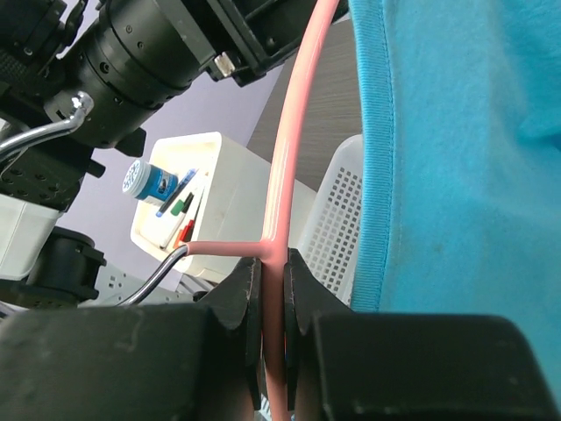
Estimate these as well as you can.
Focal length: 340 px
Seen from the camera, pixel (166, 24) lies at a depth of 16.3 cm.
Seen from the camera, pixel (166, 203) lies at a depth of 58.1 cm.
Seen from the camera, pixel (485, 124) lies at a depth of 16.4 cm.
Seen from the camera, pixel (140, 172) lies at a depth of 55.5 cm.
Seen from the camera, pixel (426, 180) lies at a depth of 14.8 cm.
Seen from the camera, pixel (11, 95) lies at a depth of 19.3 cm.
